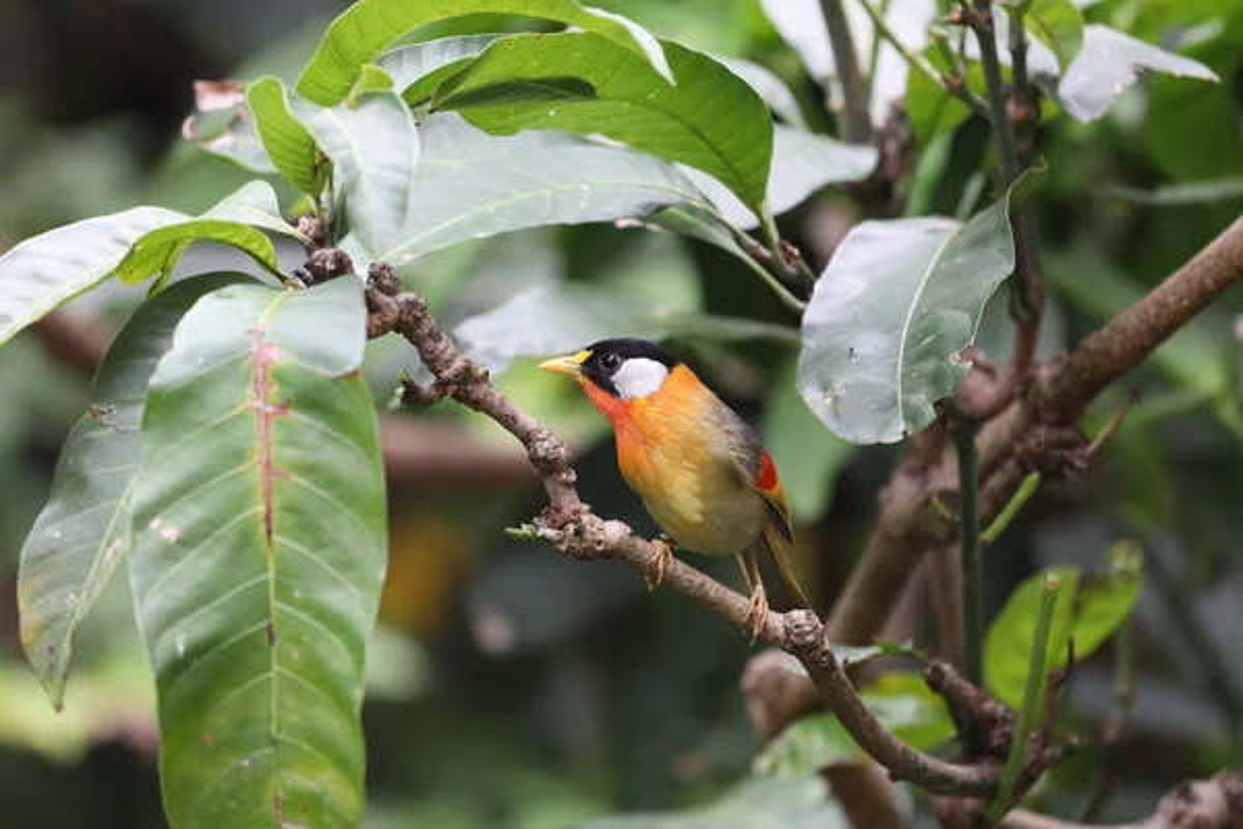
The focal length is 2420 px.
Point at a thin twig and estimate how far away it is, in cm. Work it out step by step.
Pixel: (970, 564)
Endpoints: (966, 419), (974, 755)
Apparent span = sqrt((974 - 966)**2 + (755 - 419)**2) = 336 px
Real span ~ 11.7 cm
Distance = focal length * real span / apparent span = 2420 * 11.7 / 336 = 84.3 cm
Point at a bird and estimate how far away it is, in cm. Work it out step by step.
Pixel: (688, 463)
Endpoints: (599, 340), (808, 608)
Apparent span = sqrt((808 - 599)**2 + (608 - 340)**2) = 340 px
Real span ~ 12.5 cm
Distance = focal length * real span / apparent span = 2420 * 12.5 / 340 = 89.0 cm
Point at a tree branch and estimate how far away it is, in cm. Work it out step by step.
Pixel: (641, 552)
Endpoints: (367, 303), (989, 794)
Apparent span = sqrt((989 - 367)**2 + (794 - 303)**2) = 792 px
Real span ~ 23.0 cm
Distance = focal length * real span / apparent span = 2420 * 23.0 / 792 = 70.3 cm
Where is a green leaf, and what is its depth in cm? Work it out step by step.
Pixel: (96, 490)
Endpoints: (34, 668), (183, 282)
Apparent span = sqrt((183 - 34)**2 + (668 - 282)**2) = 414 px
Real span ~ 12.1 cm
Distance = focal length * real span / apparent span = 2420 * 12.1 / 414 = 70.7 cm
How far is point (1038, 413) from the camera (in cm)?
87.6
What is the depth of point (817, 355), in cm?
79.1
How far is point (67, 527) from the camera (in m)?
0.707
